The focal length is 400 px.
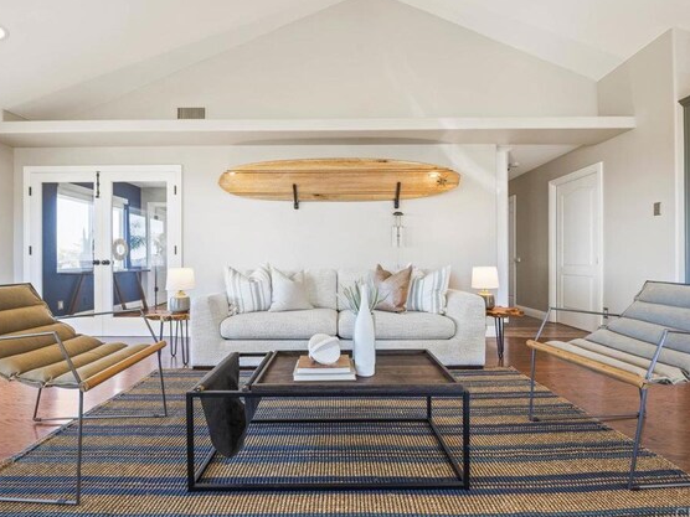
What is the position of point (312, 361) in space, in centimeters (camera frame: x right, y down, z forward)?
(-16, 49, 188)

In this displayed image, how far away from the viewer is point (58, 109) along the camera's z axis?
419 centimetres

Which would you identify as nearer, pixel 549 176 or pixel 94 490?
pixel 94 490

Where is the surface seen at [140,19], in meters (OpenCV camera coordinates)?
(-1.79, -2.10, 3.44)

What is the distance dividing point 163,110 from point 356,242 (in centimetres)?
259

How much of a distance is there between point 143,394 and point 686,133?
15.6 ft

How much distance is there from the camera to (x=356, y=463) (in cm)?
172

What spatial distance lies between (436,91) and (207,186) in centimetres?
275

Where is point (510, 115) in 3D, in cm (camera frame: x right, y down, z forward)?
(183, -158, 440)

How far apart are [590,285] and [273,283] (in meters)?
3.81

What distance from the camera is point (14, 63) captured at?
11.1 feet

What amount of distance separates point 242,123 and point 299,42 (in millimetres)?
1288

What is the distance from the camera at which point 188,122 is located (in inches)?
151

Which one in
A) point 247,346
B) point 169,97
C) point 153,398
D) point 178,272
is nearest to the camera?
point 153,398

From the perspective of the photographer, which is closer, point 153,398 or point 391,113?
point 153,398

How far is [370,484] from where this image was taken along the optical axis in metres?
1.55

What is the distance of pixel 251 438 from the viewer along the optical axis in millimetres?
1943

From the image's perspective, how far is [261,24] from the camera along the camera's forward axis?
4.17m

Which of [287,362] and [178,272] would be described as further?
[178,272]

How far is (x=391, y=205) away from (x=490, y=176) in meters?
1.14

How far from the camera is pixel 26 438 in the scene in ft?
6.52

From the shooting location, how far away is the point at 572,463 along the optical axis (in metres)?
1.74

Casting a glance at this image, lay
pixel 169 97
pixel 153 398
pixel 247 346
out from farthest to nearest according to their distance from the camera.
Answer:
pixel 169 97 → pixel 247 346 → pixel 153 398
